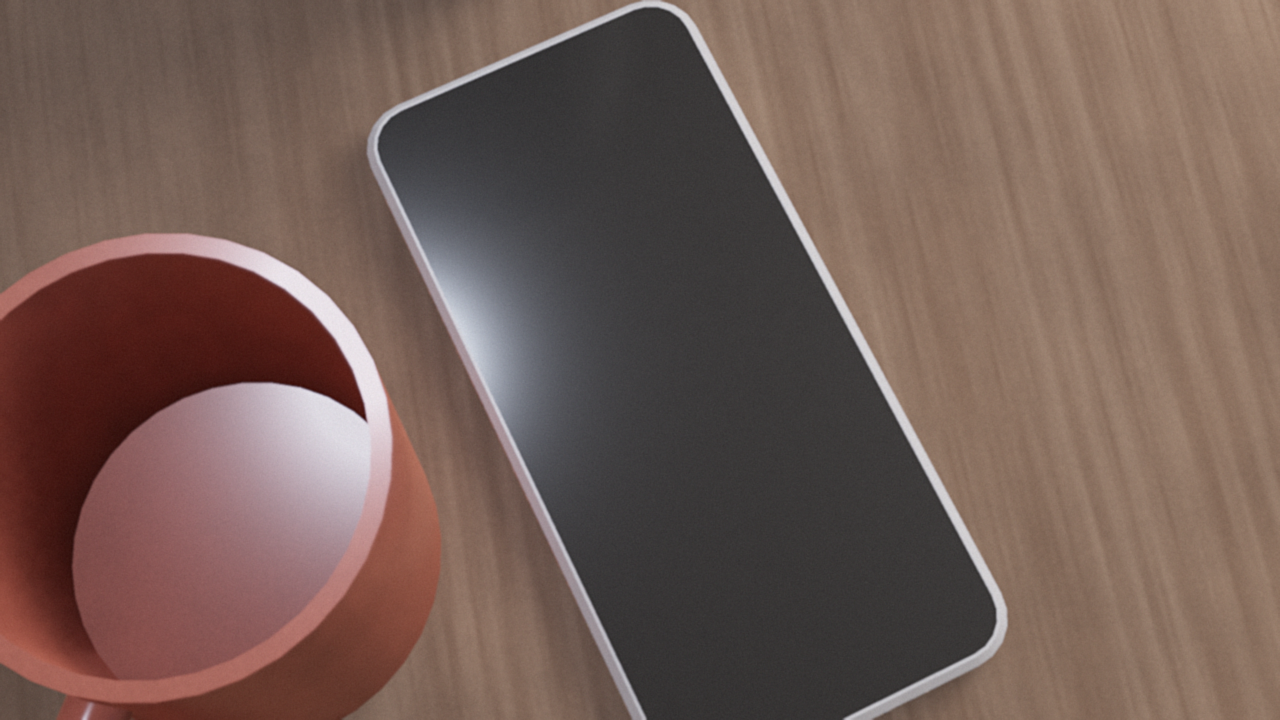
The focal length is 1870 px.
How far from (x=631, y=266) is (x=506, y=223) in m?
0.025

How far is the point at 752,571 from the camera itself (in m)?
0.331

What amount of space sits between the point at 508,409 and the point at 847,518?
64 mm

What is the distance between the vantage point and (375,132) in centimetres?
35.4

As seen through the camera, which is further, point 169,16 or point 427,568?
point 169,16

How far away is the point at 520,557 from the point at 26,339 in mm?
99

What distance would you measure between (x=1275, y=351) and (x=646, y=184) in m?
0.123

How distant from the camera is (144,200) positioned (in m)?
0.358

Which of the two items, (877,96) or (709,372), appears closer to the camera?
(709,372)

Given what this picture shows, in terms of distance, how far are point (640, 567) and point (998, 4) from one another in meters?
0.135

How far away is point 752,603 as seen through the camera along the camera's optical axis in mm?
329

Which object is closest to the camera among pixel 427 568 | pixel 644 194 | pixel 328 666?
pixel 328 666

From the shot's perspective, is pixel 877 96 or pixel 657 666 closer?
pixel 657 666

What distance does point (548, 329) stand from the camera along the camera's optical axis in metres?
0.343

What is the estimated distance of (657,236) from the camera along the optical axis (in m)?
0.348

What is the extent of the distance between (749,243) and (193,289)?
10.7 cm

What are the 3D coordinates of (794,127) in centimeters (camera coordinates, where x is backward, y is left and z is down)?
(-36.4, -3.0, -4.5)

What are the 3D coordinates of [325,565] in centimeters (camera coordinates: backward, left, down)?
(-33.5, 5.6, 3.7)

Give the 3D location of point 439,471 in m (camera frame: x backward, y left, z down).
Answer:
(-0.344, 0.037, 0.021)

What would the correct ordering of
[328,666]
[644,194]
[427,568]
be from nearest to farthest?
[328,666]
[427,568]
[644,194]

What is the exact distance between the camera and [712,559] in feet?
1.088

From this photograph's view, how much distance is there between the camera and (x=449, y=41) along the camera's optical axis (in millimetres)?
368

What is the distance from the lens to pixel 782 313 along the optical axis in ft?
1.130
